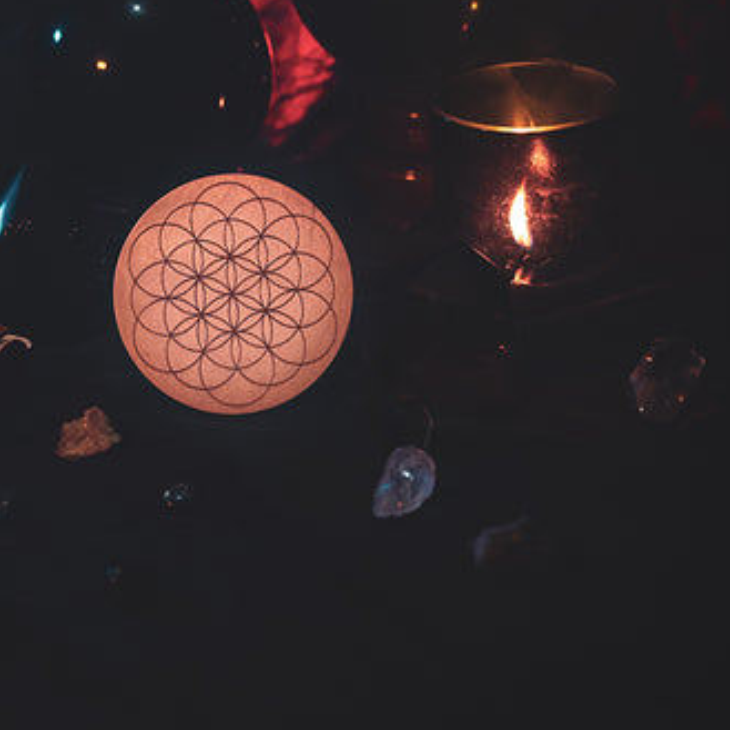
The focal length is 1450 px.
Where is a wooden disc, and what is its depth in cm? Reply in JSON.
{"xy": [234, 293], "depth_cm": 54.0}
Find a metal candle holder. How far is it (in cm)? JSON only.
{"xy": [531, 167], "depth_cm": 58.1}
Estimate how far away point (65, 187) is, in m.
0.62
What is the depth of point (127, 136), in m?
0.66
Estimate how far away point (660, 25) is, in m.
0.71
